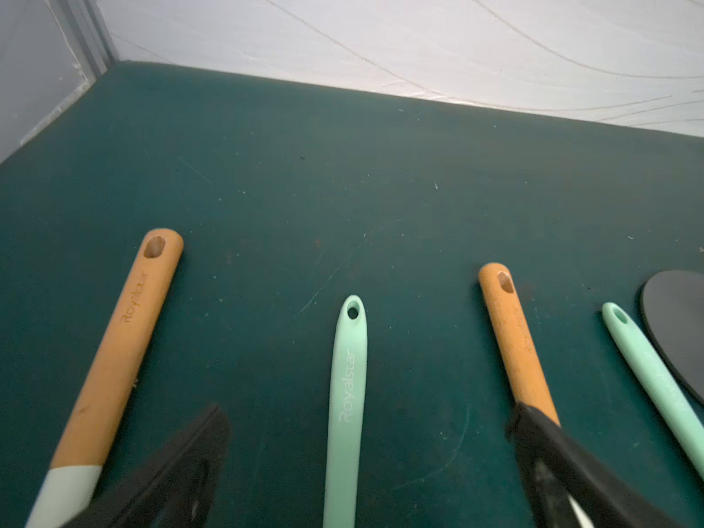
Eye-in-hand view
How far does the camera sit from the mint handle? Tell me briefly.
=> Estimated at 15.4 centimeters.
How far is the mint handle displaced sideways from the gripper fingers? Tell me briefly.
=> Looks like 1.2 centimeters left.
